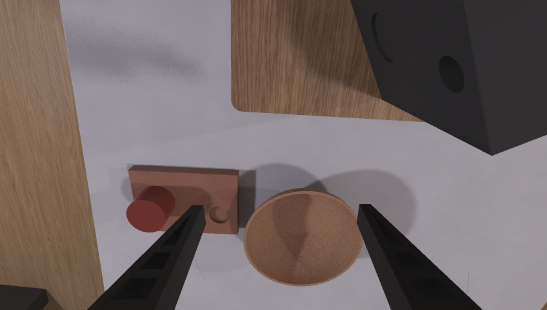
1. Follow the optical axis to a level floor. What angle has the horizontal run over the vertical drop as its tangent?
23°
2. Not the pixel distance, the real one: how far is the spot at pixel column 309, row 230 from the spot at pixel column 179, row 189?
0.169 m
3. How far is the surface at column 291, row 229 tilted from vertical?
88°
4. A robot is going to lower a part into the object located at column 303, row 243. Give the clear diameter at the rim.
0.124 m
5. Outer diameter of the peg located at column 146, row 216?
0.041 m
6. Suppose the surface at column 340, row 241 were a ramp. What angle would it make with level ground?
53°
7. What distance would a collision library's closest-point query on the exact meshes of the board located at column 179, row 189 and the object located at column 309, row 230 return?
0.025 m
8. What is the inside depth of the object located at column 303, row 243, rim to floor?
0.047 m
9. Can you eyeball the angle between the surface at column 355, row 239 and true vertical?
19°
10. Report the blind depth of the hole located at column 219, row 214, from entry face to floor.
0.005 m
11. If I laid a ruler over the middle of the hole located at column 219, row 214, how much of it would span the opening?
0.025 m
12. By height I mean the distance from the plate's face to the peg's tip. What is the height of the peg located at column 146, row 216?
0.030 m
